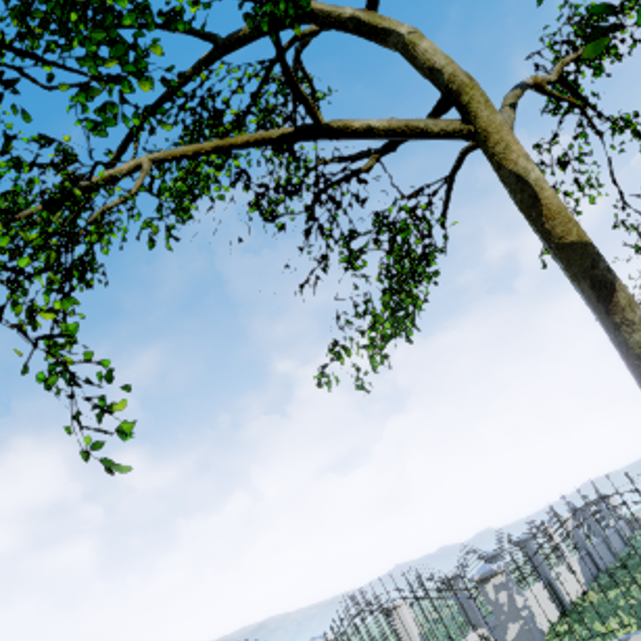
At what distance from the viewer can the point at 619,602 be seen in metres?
18.1

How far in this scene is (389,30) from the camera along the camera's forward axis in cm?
2016

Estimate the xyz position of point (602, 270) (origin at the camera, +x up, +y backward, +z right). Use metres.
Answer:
(0.94, -17.03, 6.15)

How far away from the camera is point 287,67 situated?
18.5 meters

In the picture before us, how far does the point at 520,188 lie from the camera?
1789 cm

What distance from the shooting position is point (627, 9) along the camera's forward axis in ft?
95.0

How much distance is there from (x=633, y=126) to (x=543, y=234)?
579 inches

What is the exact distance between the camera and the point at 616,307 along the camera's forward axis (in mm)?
16739

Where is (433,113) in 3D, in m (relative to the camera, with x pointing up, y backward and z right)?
(5.47, -20.21, 2.76)

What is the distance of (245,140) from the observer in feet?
64.5

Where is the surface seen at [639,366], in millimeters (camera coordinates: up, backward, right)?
(-1225, -16493, 6860)

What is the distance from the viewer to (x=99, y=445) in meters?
7.34

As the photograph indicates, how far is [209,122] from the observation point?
76.0 ft
